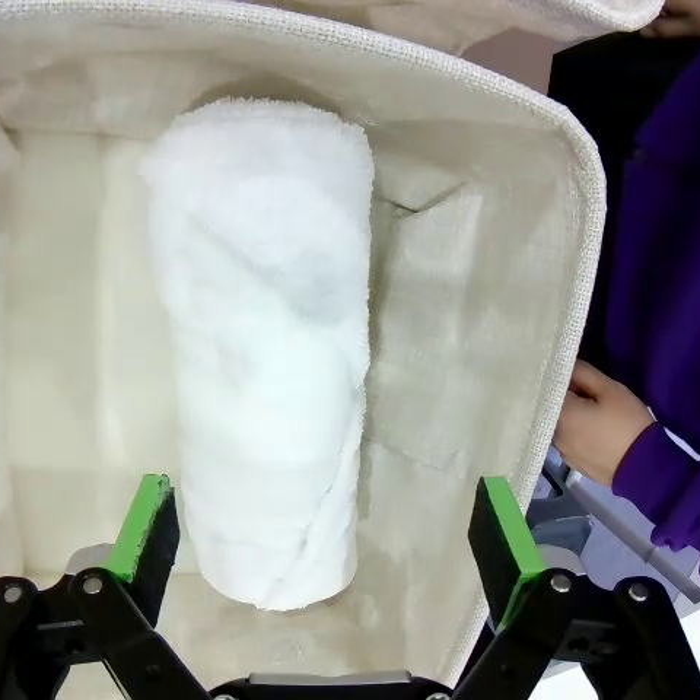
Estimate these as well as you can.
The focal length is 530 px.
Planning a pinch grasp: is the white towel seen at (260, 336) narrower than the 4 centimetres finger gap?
no
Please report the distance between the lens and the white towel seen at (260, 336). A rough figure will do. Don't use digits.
eighteen centimetres
